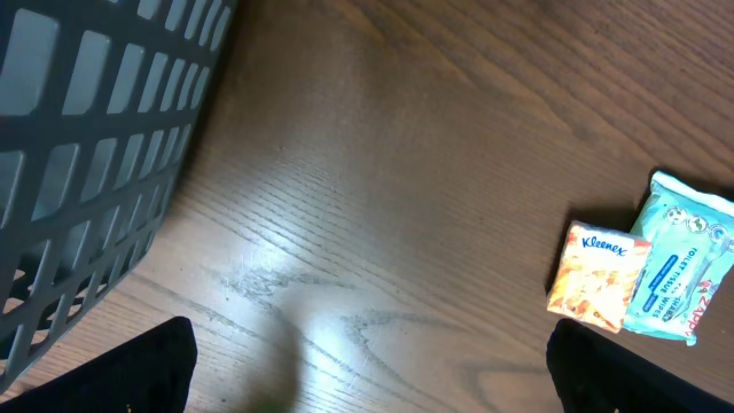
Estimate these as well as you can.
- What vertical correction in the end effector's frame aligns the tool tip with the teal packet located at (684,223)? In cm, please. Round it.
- Go 6 cm down.
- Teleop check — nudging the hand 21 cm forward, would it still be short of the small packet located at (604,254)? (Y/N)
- N
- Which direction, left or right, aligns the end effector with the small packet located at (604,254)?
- Right, judging by the image.
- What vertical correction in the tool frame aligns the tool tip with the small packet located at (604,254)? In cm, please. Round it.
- You'd move 8 cm down.
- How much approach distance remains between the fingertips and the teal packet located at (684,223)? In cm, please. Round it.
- 18 cm or so.
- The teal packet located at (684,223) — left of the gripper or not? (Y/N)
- N
